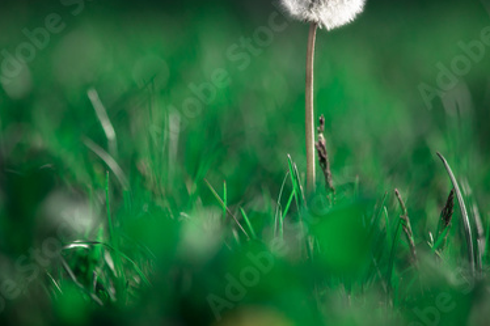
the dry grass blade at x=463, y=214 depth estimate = 452 millimetres
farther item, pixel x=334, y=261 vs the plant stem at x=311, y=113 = the plant stem at x=311, y=113
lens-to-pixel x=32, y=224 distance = 467 millimetres
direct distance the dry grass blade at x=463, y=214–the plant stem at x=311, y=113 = 89 millimetres
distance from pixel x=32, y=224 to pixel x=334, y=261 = 157 millimetres
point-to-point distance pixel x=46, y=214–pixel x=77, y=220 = 20 millimetres
